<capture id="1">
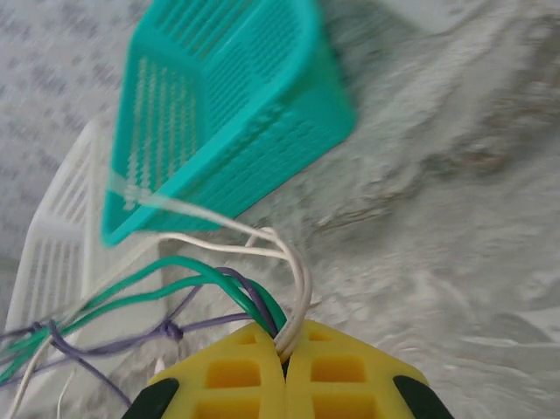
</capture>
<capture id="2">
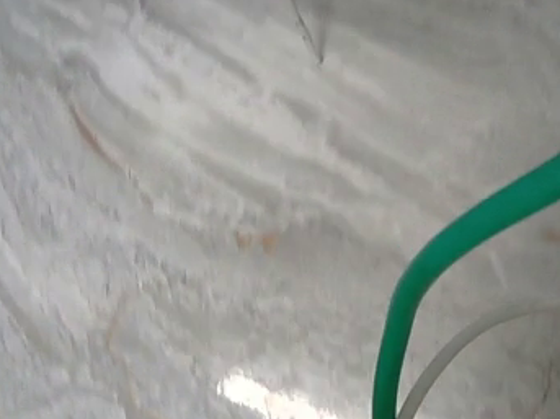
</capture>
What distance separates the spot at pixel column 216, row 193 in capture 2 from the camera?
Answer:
Somewhere near 16.4 cm.
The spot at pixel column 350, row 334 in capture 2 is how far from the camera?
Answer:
Depth: 14.5 cm.
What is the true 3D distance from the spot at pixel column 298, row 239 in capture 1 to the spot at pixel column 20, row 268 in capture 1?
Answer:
It's about 48.5 cm.
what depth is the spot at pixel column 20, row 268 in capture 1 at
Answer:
Roughly 52.1 cm.
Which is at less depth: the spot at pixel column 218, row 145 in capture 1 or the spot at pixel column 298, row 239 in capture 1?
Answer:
The spot at pixel column 218, row 145 in capture 1 is nearer.
